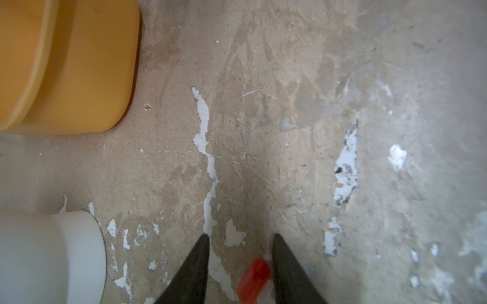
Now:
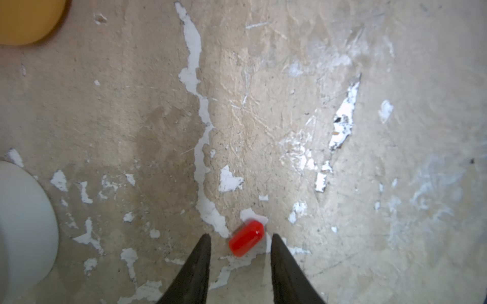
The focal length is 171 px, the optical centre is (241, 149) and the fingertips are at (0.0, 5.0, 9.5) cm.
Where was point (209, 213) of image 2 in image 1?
[216, 269]
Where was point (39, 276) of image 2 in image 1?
out of view
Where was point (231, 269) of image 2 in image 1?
out of view
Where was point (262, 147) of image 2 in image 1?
[262, 200]
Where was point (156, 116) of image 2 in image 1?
[176, 174]
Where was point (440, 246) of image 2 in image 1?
out of view
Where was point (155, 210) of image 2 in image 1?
[172, 261]
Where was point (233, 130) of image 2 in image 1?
[235, 184]
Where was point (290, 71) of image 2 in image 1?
[283, 126]
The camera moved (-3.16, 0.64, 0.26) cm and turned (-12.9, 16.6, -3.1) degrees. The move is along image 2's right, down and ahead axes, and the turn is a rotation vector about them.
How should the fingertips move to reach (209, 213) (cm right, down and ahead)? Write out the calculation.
In image 1: (216, 269)
Lens distortion: small
Corrected for the turn = (216, 269) rotated by (12.9, -16.6, 3.1) degrees = (163, 223)
Parallax in x = 163 − 209 = -46 px
Pixels from centre = 163 − 241 = -78 px
Depth = (focal length × move right − pixels from centre × move ahead) ÷ parallax = (171 × (-3.16) − (-78) × 0.26) ÷ (-46) = (-540.36 − (-20.28)) ÷ (-46) = -520.08 ÷ (-46) = 11.3 cm
Right of the camera ≈ -2.1 cm
Down from the camera ≈ 4.0 cm
Offset = (right, down, depth) − fingertips = (-2.1, 4.0, 11.3) − (0.0, 5.0, 9.5) = (-2.1, -1.0, 1.8) cm
If I closed now, would that point be between the fingertips? no
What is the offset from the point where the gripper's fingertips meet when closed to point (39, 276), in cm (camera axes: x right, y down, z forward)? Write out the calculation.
In image 1: out of view, so can't triangulate
Depth by eye ≈ 12.8 cm
Right of the camera ≈ -15.2 cm
Down from the camera ≈ 8.9 cm
Offset = (right, down, depth) − fingertips = (-15.2, 8.9, 12.8) − (0.0, 5.0, 9.5) = (-15.2, 3.9, 3.3) cm
If I closed now, would that point be between the fingertips? no
